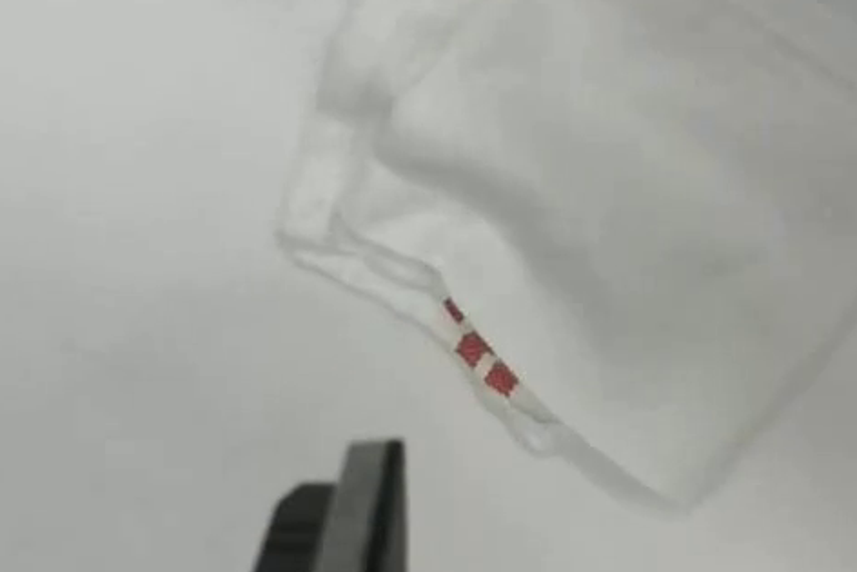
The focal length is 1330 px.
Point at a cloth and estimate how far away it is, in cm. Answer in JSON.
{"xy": [678, 173], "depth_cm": 41.8}
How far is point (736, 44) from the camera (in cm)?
39.9
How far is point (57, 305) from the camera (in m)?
0.460
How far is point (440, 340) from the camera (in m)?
0.453
